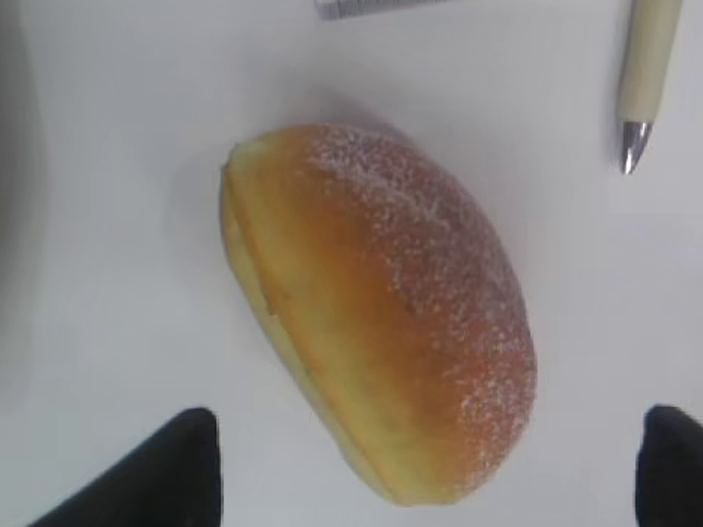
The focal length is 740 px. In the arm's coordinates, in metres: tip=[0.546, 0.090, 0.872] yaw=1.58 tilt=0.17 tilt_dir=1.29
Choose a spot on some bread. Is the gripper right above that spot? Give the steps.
Bread: pixel (374, 272)
Going straight down, the gripper lands at: (394, 328)
Gap right in the picture ≈ -0.004 m
Gap up in the picture ≈ 0.012 m
Picture right, in the arm's axes = (cos(yaw), sin(yaw)) = (cos(1.58), sin(1.58)) = (-0.009, 1.000)
Picture up, in the arm's axes = (-sin(yaw), cos(yaw)) = (-1.000, -0.009)
Move = gap right × picture right + gap up × picture up = -0.004 × (-0.009, 1.000) + 0.012 × (-1.000, -0.009) = (-0.012, -0.004) m
New position = tip + move = (0.546, 0.090) + (-0.012, -0.004) = (0.534, 0.086) m
Length of the move = √((-0.012)² + (-0.004)²) = 0.013 m
Lined up (within 0.02 m)? 0.013 < 0.02, so yes
